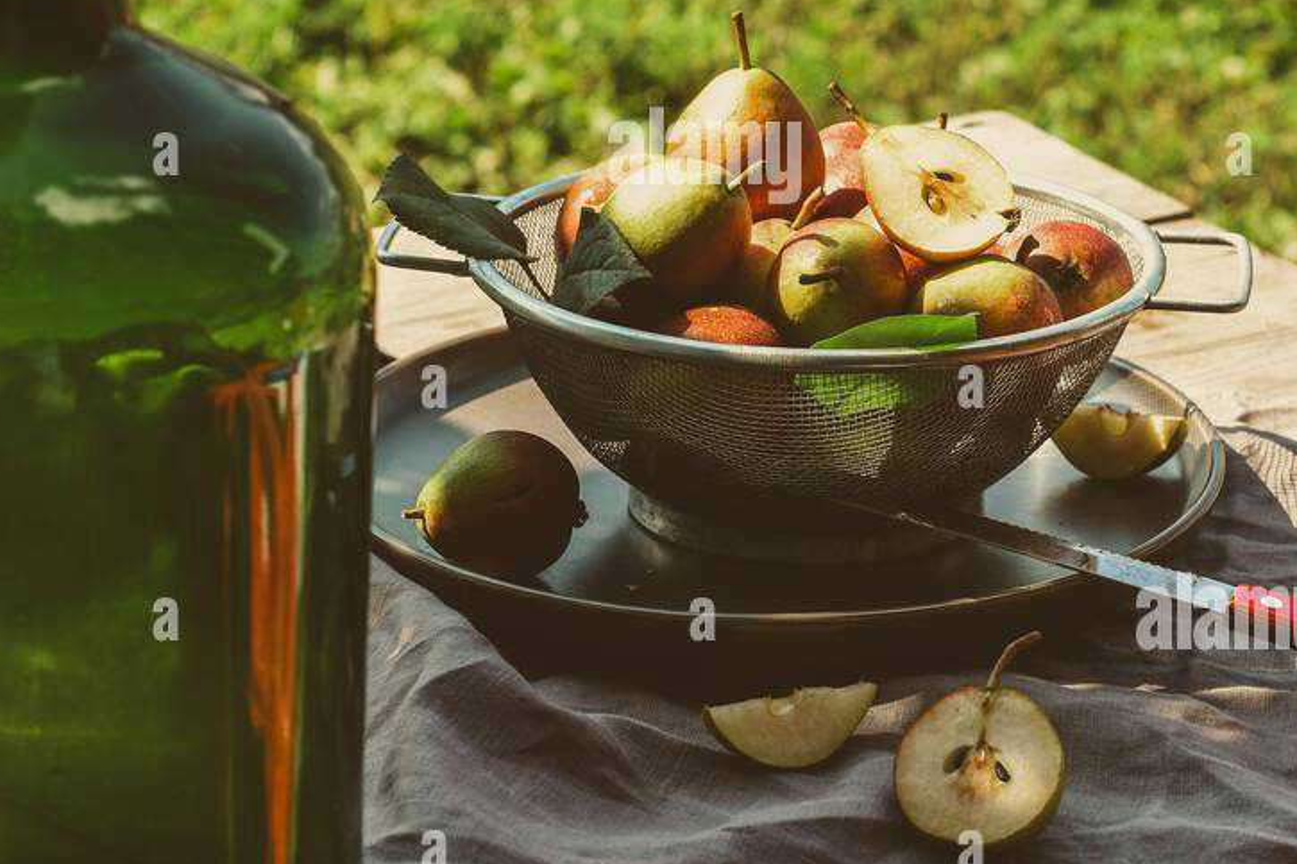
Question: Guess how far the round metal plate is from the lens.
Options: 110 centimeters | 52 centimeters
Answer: 110 centimeters

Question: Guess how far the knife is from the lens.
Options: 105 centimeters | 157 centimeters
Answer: 105 centimeters

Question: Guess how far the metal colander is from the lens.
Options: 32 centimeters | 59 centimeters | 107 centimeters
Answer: 107 centimeters

